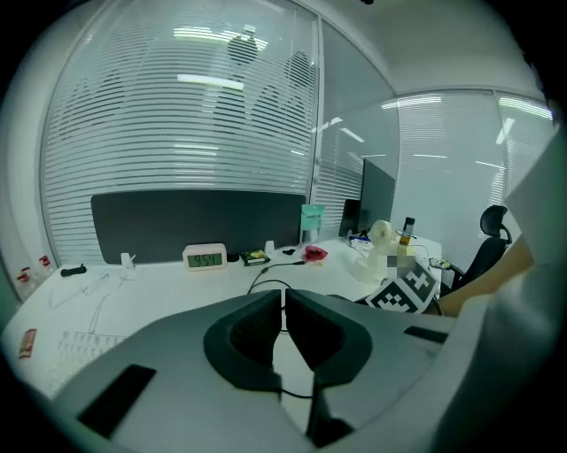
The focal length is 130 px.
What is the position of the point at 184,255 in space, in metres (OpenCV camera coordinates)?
(-0.300, 0.091, 0.349)

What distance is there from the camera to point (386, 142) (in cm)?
94.5

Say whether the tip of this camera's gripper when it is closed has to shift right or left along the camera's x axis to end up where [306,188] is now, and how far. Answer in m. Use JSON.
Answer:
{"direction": "right", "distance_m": 0.104}

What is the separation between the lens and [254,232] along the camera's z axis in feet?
1.65

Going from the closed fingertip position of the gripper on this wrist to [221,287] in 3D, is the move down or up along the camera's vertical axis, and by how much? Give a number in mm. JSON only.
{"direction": "down", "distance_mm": 124}

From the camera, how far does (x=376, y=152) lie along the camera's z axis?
2.911 ft

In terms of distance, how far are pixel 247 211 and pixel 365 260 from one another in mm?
463

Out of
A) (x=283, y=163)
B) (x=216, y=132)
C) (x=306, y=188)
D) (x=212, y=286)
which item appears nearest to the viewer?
(x=212, y=286)

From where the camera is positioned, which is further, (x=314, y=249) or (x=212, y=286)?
(x=314, y=249)

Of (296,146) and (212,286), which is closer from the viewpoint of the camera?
(212,286)

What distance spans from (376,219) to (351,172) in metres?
0.35

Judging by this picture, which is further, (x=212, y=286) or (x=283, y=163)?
(x=283, y=163)

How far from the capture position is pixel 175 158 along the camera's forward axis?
1.129ft

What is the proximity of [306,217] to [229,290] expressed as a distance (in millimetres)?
438

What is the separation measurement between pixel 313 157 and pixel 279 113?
251 mm

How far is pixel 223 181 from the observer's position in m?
0.45

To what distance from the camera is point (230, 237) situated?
1.505 feet

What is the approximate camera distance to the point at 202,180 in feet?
1.34

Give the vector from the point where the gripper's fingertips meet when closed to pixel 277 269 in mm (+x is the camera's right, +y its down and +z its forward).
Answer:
(-28, 103, 350)

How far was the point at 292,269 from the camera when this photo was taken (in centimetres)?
46.9

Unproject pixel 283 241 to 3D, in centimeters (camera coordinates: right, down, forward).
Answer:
(-0.2, 7.4, 58.6)

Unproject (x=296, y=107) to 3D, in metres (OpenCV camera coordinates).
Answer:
(0.059, -0.543, 0.497)

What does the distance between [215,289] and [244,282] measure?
0.09 metres

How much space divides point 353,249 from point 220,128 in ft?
2.73

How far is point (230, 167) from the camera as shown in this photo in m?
0.45

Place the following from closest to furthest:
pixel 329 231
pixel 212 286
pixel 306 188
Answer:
pixel 212 286 → pixel 306 188 → pixel 329 231

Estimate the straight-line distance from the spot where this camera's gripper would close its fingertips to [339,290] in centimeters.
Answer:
35.4
